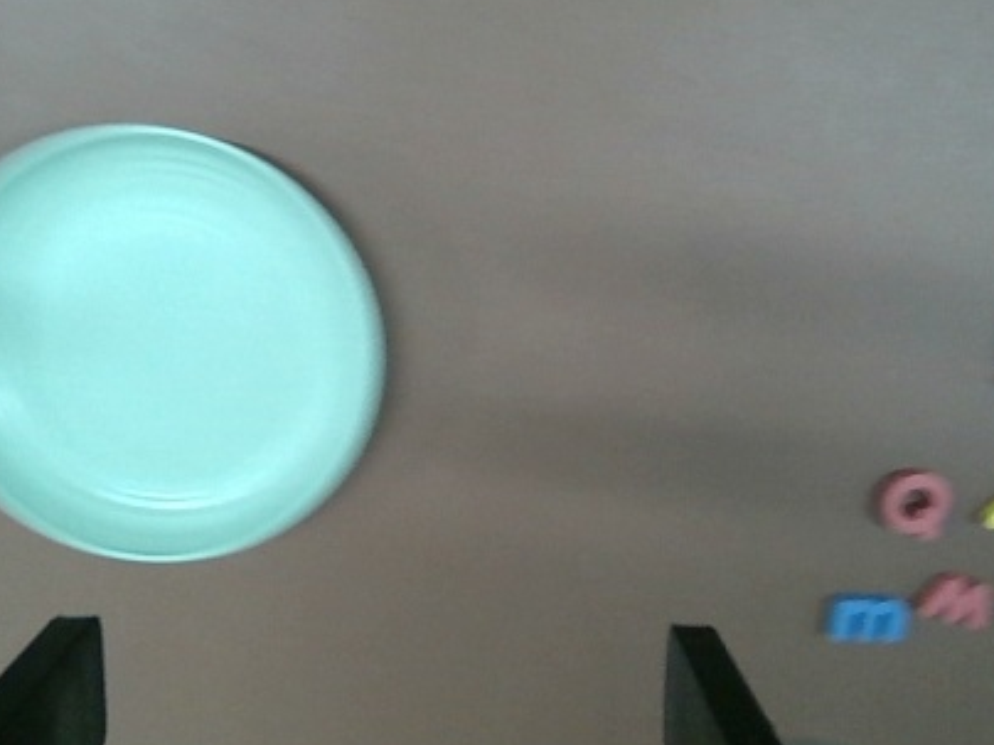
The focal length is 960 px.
Query: Is the gripper currently to the right of the blue plate seen at (148, 347), so that it must move left? Yes or no?
Result: yes
Query: how far forward along the gripper's pointing direction is the blue plate seen at (148, 347) relative to the finger tips
Result: 27.8 centimetres
Query: how far up or down should you move the gripper, in its own frame, to line up on the blue plate seen at (148, 347)?
Result: up: 2.1 centimetres
